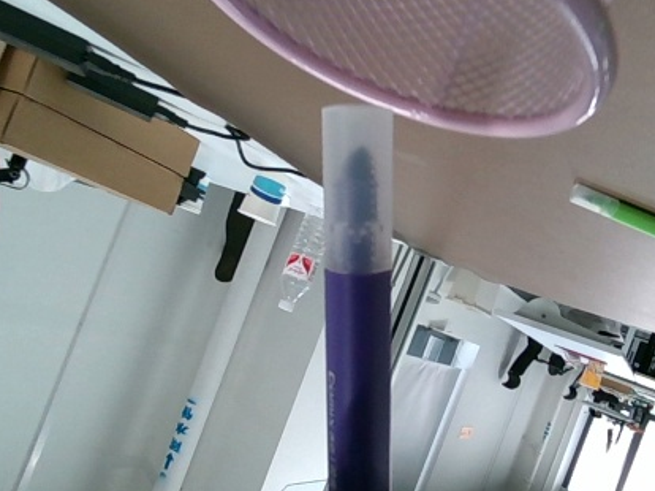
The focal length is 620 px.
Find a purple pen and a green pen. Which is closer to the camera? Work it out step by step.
Purple pen: at (355, 130), depth ≈ 12.4 cm
Green pen: at (590, 198), depth ≈ 47.5 cm
Depths: 12.4 < 47.5
Closer: purple pen
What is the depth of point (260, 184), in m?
1.022
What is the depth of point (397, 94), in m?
0.166
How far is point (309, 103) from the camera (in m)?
0.539
